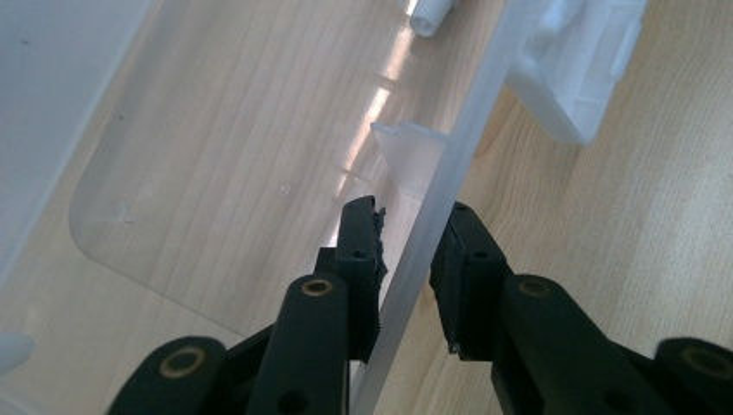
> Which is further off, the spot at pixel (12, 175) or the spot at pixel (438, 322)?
The spot at pixel (12, 175)
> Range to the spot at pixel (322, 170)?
18.4 cm
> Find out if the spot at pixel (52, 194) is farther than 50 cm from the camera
No
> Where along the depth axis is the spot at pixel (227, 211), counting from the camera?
18.9 cm
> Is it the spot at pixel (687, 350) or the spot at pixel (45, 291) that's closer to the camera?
The spot at pixel (687, 350)
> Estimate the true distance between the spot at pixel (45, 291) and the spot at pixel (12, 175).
6.7 cm
